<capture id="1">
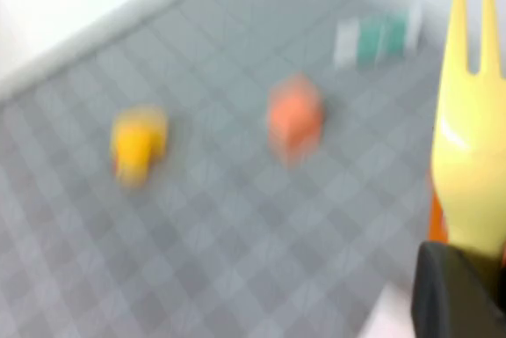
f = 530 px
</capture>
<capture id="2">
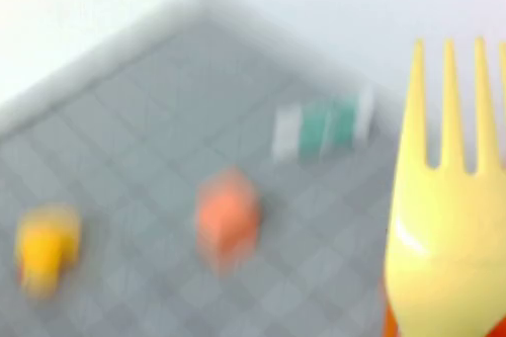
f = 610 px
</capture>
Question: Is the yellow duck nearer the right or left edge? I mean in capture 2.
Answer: left

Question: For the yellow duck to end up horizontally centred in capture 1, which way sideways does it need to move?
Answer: right

